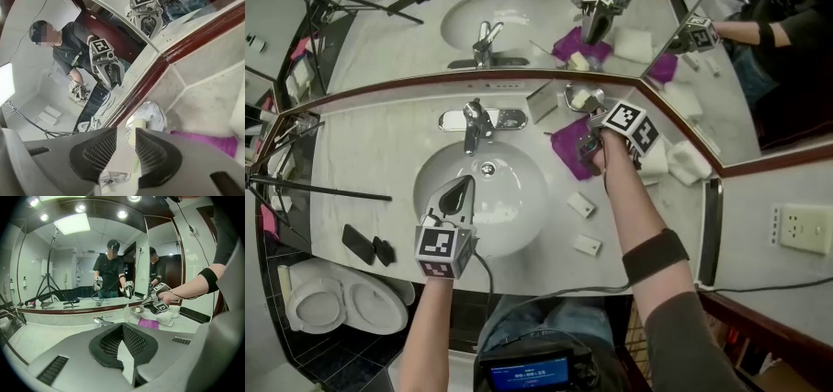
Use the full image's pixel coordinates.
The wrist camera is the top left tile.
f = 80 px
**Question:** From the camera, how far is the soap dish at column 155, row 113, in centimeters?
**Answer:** 15 centimeters

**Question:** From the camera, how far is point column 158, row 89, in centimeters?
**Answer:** 18 centimeters

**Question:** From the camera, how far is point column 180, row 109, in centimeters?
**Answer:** 19 centimeters

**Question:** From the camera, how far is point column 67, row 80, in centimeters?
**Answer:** 168 centimeters

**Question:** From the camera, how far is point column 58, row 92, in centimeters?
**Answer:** 158 centimeters

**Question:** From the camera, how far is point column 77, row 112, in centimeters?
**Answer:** 190 centimeters

